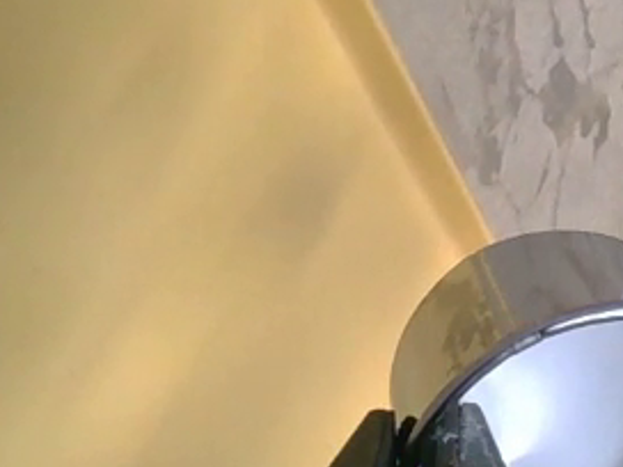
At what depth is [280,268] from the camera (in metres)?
0.25

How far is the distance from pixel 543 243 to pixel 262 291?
0.11 metres

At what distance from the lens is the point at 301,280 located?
0.26 meters

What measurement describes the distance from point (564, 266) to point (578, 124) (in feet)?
0.73

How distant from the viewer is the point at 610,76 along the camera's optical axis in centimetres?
36.0

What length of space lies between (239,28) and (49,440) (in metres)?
0.10

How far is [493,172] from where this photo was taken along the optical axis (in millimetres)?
315

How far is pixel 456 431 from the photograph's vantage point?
0.13 m

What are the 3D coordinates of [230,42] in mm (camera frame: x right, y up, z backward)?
(-18, 44, -235)

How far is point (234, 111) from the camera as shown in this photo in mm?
238

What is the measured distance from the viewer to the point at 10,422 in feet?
0.68

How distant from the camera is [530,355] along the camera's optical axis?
0.476 ft

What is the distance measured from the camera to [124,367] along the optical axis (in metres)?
0.23

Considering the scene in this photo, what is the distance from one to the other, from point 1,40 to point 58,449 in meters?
0.08

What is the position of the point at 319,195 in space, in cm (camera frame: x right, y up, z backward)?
(0.3, 1.0, -25.9)

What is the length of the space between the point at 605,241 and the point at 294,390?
0.13 m

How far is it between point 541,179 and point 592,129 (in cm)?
3.7

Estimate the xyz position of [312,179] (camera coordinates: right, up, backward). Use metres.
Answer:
(0.001, 0.014, -0.257)
